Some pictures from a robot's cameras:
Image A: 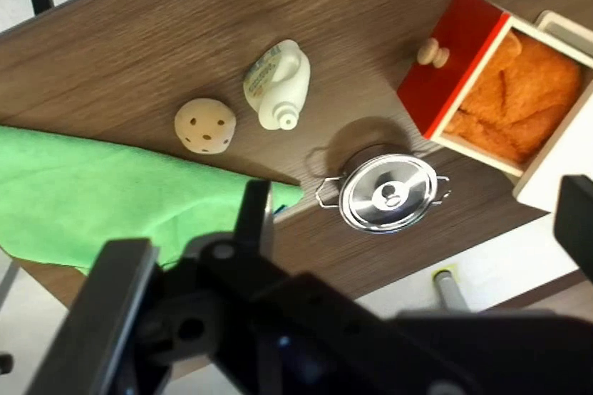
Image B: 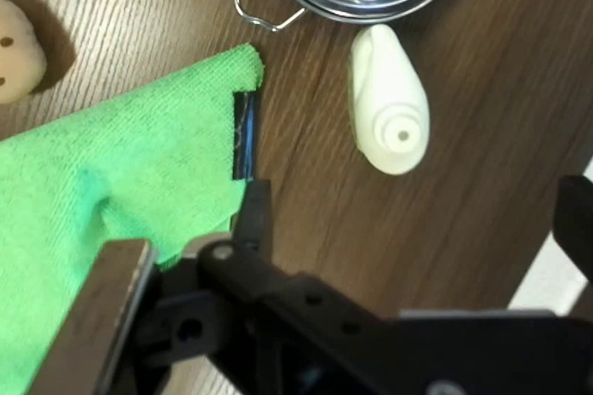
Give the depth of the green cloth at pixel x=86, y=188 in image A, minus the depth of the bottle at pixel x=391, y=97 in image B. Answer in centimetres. 25.2
